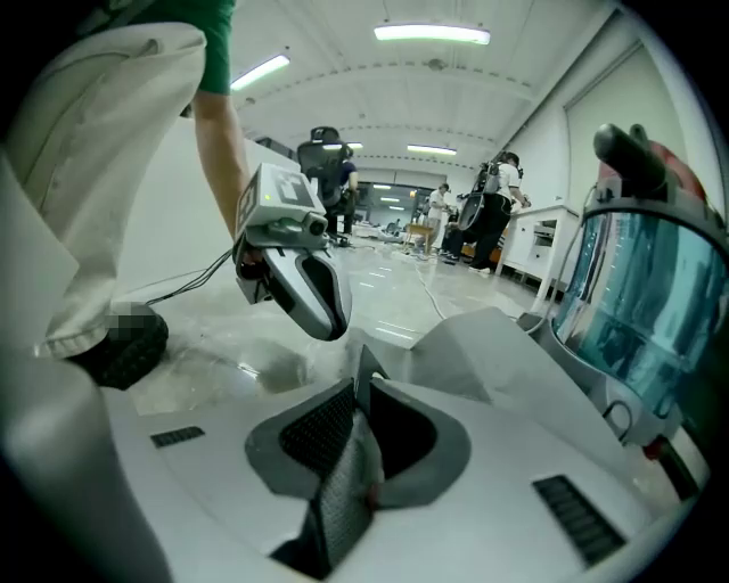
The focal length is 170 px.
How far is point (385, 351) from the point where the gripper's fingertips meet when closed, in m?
0.19

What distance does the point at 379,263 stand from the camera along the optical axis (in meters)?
1.10

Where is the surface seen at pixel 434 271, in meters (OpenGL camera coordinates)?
(0.498, 0.163, -1.142)

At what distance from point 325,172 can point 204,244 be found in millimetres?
1315

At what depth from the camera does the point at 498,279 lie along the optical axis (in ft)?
4.60

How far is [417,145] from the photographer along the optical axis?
3274 millimetres

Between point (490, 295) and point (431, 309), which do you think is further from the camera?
point (490, 295)

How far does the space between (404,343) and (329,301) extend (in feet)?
0.66

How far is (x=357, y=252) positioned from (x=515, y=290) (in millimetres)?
1338

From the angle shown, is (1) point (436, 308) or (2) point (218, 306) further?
(1) point (436, 308)

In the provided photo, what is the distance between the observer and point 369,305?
460mm

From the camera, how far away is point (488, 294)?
31.39 inches

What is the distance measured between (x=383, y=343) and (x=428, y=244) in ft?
9.85

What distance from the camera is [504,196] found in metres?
1.35

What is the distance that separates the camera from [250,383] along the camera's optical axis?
18.2 cm

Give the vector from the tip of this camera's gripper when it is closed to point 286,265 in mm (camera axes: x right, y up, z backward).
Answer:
(-65, 81, -47)

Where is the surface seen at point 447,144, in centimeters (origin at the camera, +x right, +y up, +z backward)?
(205.9, 370.0, -316.7)

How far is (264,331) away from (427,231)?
293.0 cm

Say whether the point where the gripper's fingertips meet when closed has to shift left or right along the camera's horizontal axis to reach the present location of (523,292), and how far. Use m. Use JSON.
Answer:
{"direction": "right", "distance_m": 1.286}

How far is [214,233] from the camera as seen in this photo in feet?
1.92

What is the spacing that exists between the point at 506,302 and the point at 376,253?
1131 millimetres

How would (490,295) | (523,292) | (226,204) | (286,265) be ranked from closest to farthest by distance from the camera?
(286,265), (226,204), (490,295), (523,292)

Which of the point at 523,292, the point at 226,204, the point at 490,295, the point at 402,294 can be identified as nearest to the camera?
the point at 226,204

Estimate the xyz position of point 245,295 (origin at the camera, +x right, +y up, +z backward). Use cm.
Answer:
(-15.9, -0.1, -20.7)

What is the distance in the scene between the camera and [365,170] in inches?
200.56

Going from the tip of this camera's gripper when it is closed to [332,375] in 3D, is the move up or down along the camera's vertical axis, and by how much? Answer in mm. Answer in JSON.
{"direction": "down", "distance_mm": 58}

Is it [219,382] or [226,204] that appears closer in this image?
[219,382]
